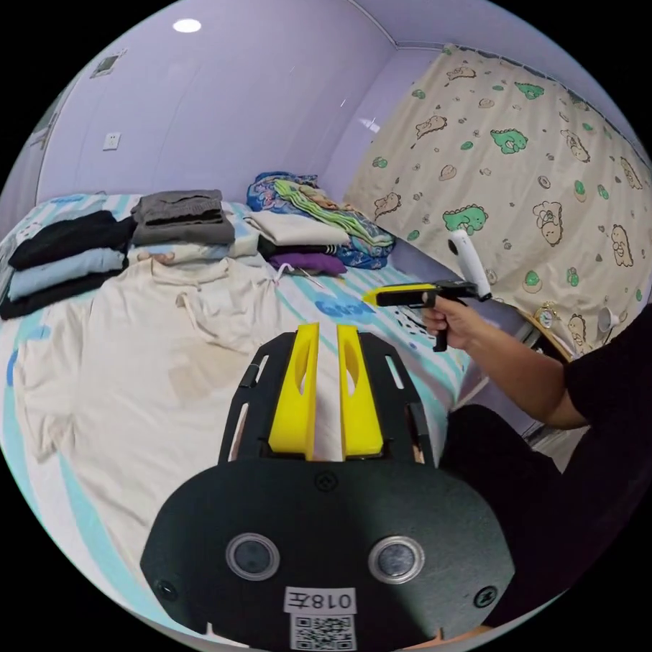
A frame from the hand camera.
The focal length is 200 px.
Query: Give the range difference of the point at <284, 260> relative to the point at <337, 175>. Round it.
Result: around -74 centimeters
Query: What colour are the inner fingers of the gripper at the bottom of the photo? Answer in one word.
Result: Yellow
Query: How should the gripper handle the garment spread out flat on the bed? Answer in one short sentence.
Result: Pinch it gently by an edge, such as the hem or a sleeve, and fold it over slowly to avoid wrinkles.
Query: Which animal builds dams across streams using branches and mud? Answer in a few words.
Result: The beaver
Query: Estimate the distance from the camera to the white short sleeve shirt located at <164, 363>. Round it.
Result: around 24 centimeters
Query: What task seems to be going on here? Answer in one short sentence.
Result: Someone seems to be folding clothes on a bed with hand-held grippers.
